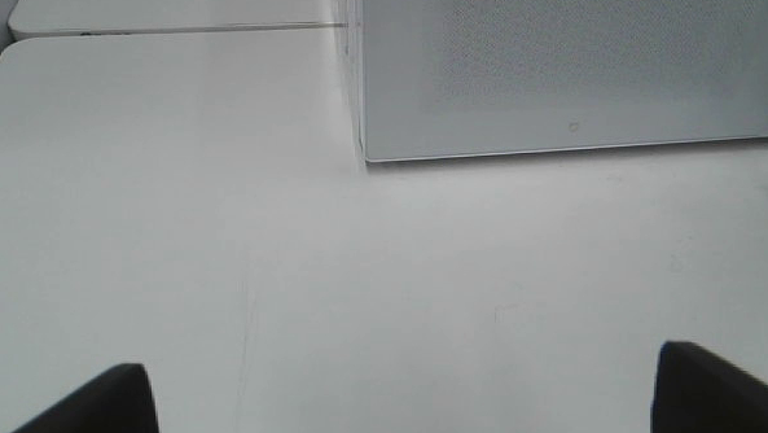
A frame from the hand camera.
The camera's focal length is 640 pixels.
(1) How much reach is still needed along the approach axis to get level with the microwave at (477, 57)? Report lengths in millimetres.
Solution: 383 millimetres more.
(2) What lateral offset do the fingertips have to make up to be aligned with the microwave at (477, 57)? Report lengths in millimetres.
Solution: Close to 55 millimetres to the right.
